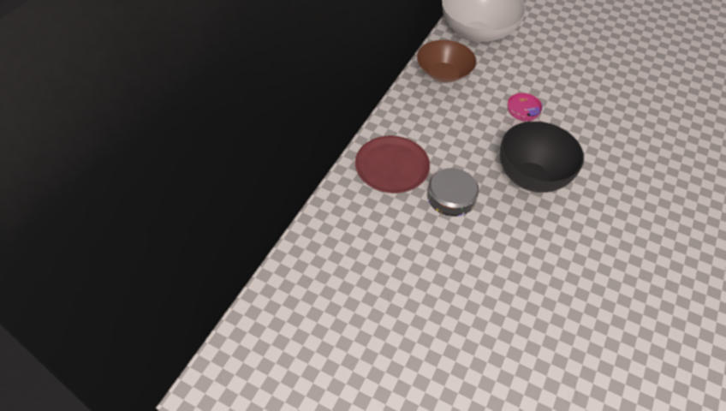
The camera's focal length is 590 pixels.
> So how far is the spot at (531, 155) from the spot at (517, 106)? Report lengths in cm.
13.5 centimetres
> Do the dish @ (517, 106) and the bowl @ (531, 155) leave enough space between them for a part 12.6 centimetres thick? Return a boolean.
false
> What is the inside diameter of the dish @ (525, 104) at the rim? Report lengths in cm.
6.5 centimetres
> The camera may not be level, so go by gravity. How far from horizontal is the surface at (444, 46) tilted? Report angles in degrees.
54°
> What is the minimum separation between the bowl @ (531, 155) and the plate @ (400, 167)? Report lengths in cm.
12.0 centimetres
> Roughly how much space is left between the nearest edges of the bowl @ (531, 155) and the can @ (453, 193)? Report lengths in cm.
5.1 centimetres
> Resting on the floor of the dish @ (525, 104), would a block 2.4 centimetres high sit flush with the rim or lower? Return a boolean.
false
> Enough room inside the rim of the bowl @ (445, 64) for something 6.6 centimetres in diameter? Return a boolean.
true
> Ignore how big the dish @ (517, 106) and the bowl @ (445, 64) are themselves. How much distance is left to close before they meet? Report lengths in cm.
8.8 centimetres
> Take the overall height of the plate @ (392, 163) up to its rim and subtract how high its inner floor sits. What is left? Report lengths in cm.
0.9 centimetres
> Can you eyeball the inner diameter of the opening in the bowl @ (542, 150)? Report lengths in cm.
13.4 centimetres
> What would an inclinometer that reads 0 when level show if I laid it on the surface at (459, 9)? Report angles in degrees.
41°
